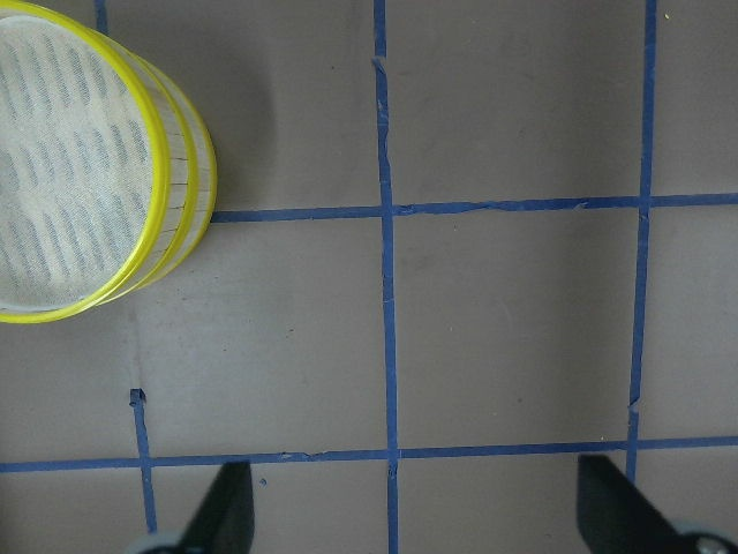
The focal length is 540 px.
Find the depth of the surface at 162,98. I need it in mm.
About 377 mm.
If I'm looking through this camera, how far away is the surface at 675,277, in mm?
About 500 mm.
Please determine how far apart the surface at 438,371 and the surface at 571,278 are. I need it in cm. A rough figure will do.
About 15 cm.
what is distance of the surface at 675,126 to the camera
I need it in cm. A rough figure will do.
About 48 cm.
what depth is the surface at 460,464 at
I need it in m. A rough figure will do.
About 0.53 m.
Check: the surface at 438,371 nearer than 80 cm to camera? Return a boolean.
True
